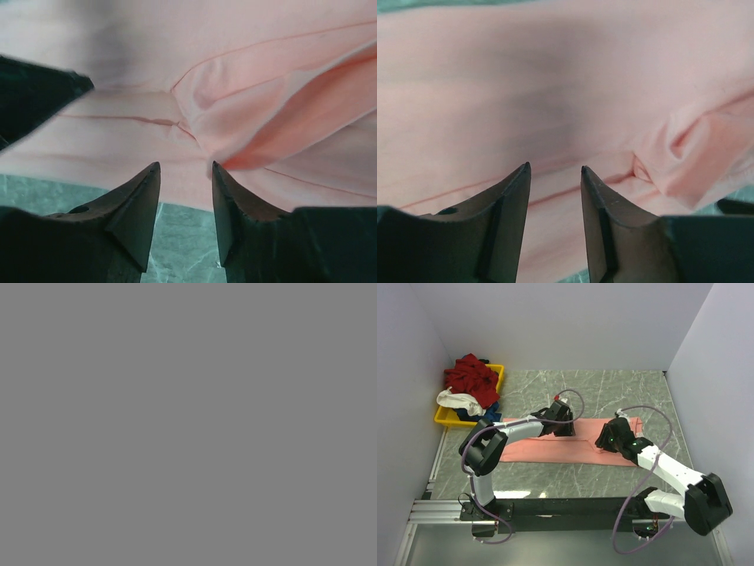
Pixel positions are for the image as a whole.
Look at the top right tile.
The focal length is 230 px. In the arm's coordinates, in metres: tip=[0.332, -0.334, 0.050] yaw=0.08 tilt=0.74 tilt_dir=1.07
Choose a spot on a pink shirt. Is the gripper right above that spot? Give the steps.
Pink shirt: at (553, 77)
Spot straight below the gripper: (538, 155)
Offset right in the image ≈ 0.012 m
Offset up in the image ≈ 0.058 m
Image right, in the arm's axes = (cos(yaw), sin(yaw)) = (cos(0.08), sin(0.08)) = (0.997, 0.080)
Image up, in the arm's axes = (-sin(yaw), cos(yaw)) = (-0.080, 0.997)
Move = offset right × image right + offset up × image up = 0.012 × (0.997, 0.080) + 0.058 × (-0.080, 0.997) = (0.007, 0.059) m
New position = tip + move = (0.332, -0.334) + (0.007, 0.059) = (0.339, -0.275) m
Distance to move = √(0.007² + 0.059²) = 0.059 m
Lined up (within 0.02 m)? 0.059 ≥ 0.02, so no
